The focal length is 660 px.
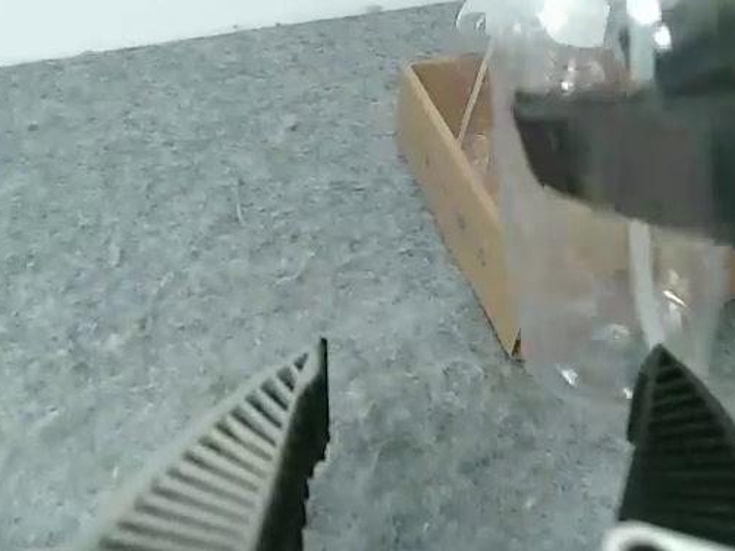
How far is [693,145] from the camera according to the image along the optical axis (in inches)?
2.69

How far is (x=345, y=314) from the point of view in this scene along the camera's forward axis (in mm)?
258

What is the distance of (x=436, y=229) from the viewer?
11.16 inches

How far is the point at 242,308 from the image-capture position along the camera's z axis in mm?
260

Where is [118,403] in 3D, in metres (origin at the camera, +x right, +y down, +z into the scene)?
(-0.087, 0.045, 0.238)

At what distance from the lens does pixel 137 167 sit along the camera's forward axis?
1.010ft

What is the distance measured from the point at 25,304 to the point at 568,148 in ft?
0.784

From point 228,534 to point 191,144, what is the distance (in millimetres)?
262

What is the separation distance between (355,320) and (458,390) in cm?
4.8

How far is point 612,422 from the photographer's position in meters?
0.232

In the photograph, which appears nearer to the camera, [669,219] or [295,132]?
[669,219]

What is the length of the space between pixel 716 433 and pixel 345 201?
21.3cm

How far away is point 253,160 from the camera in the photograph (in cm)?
31.0

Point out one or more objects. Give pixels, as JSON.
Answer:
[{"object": "bottle", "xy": [594, 263]}]

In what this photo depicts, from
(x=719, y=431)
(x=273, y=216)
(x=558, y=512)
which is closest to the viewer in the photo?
(x=719, y=431)

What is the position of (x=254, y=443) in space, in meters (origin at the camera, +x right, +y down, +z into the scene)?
(-0.016, 0.024, 0.097)

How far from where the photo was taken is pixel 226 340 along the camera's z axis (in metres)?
0.252
